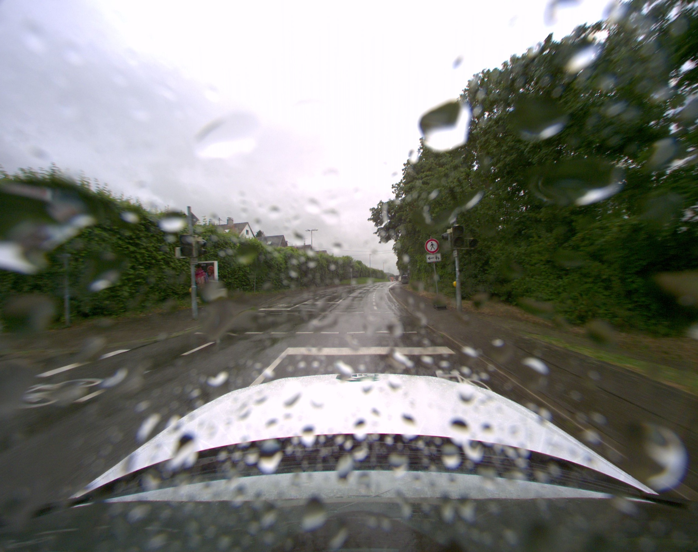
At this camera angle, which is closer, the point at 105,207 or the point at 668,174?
the point at 668,174

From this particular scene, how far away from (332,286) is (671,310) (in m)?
37.1

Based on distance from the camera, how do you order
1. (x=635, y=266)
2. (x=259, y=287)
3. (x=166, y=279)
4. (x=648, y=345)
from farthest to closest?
(x=259, y=287) → (x=166, y=279) → (x=635, y=266) → (x=648, y=345)

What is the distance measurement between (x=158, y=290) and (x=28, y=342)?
185 inches

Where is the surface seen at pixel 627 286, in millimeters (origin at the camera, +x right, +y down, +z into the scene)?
(6435, 267, 6136)

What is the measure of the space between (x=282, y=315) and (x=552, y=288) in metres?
21.1

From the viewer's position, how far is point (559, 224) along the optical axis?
26.6ft

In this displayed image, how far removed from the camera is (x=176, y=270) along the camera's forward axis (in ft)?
39.2

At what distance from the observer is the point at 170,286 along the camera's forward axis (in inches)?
460

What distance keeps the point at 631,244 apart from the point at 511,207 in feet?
13.0

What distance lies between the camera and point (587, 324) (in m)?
7.00

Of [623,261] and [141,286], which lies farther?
[141,286]

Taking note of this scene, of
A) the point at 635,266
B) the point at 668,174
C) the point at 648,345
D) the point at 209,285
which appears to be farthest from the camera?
the point at 209,285

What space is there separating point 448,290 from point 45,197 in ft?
46.9

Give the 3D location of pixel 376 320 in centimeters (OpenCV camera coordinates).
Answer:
(78, 157, 895)

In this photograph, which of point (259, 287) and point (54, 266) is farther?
point (259, 287)

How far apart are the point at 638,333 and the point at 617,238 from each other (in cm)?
260

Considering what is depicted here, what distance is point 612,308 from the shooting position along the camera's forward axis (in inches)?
253

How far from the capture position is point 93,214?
8.08m

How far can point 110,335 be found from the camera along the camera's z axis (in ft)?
23.0

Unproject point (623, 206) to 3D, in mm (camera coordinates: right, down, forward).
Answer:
(7264, -1798, 7028)

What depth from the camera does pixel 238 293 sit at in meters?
17.9

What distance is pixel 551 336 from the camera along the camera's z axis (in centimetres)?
568
